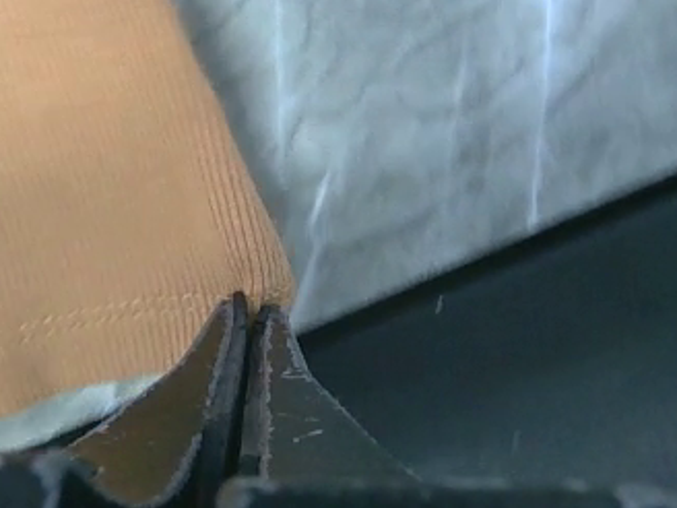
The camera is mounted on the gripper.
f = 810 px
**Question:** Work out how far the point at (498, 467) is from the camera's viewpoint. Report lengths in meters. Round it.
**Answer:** around 0.18 meters

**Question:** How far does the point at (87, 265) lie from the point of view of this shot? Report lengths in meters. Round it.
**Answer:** around 0.15 meters

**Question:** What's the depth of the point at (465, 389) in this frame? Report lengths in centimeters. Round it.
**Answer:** around 17 centimeters

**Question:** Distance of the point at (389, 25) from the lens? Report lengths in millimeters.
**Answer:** around 149 millimeters

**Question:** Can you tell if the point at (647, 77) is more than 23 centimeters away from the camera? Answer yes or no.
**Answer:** no

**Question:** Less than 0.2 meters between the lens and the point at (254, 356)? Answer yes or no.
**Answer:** yes

